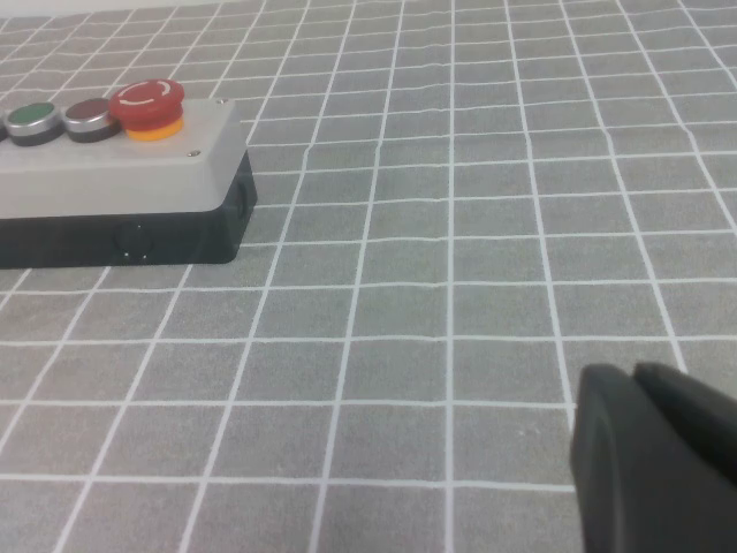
Judging by eye, point (717, 57) is 50.9 centimetres from the camera.
Judging by eye, point (40, 326) is 35.9 centimetres from the camera.
Judging by eye, point (200, 416) is 30.1 centimetres from the camera.
Judging by eye, point (688, 120) is 44.5 centimetres from the camera.
Judging by eye, point (144, 28) is 70.3 centimetres from the camera.
Judging by eye, point (471, 387) is 29.5 centimetres from the camera.
The camera sees point (107, 107) at a depth of 36.5 centimetres.
